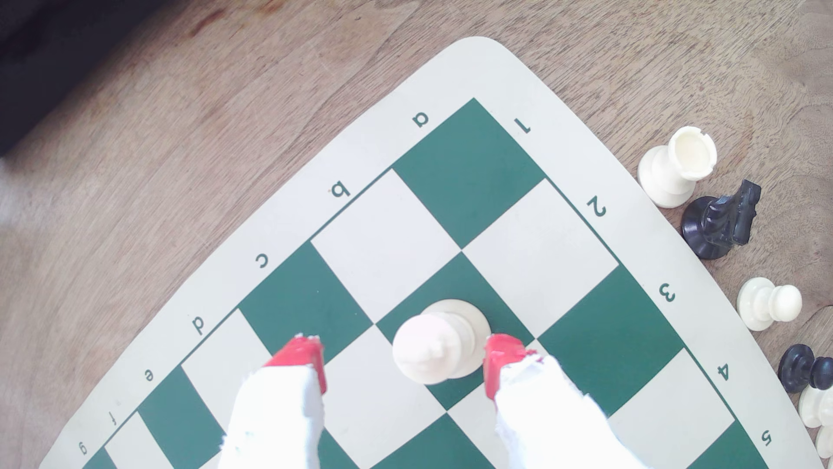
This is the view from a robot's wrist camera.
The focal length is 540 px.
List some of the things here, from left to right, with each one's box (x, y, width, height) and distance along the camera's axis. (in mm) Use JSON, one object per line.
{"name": "green and white chessboard", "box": [40, 37, 781, 432], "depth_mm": 177}
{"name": "white chess pawn", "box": [392, 299, 99, 85], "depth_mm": 121}
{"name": "white chess pawn", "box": [637, 126, 80, 82], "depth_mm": 151}
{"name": "black chess pawn", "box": [682, 179, 79, 80], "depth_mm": 147}
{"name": "white chess pawn", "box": [736, 277, 67, 54], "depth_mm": 150}
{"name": "black chess pawn", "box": [778, 344, 55, 49], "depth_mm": 145}

